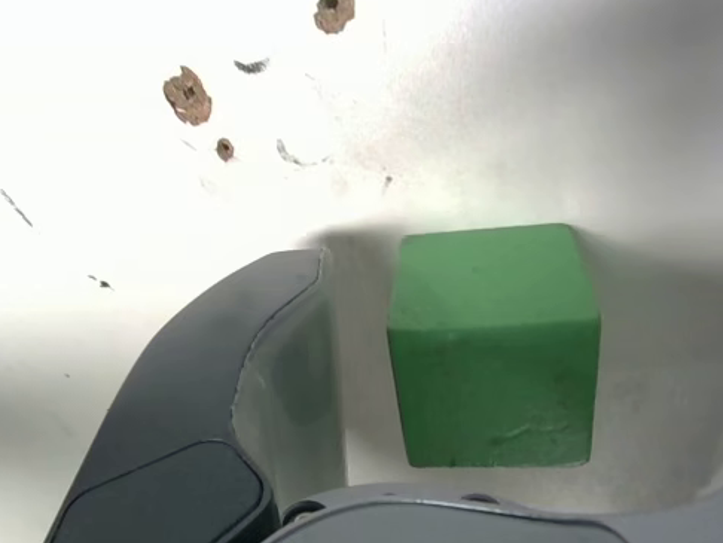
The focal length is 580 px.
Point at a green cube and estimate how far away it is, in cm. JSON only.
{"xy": [494, 347], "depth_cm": 11.0}
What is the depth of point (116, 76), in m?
0.14
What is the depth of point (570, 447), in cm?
12.0
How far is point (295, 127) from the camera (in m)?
0.14
